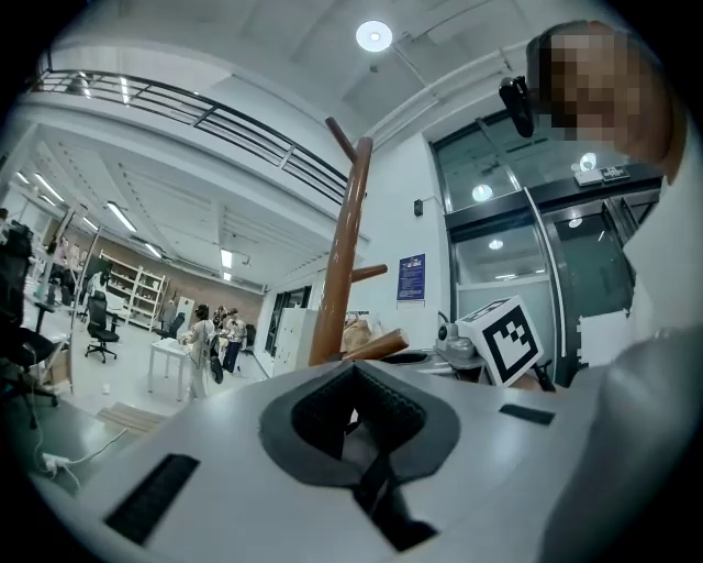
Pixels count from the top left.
Seen from the camera, of the spot at [293, 243] and the pole at [335, 265] the further one is the spot at [293, 243].
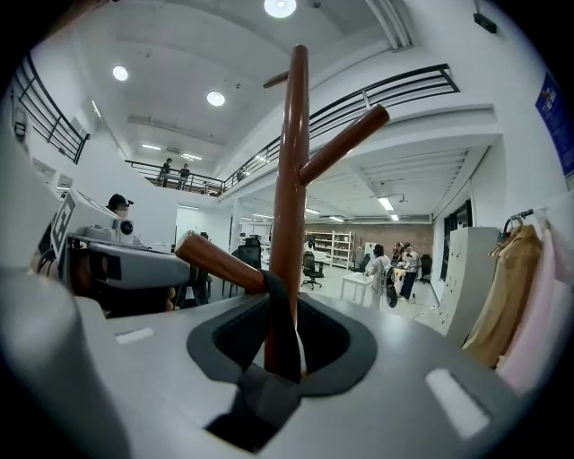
Seen from the camera, of the spot at [268, 121] and the low peg at [216, 261] the further one is the spot at [268, 121].
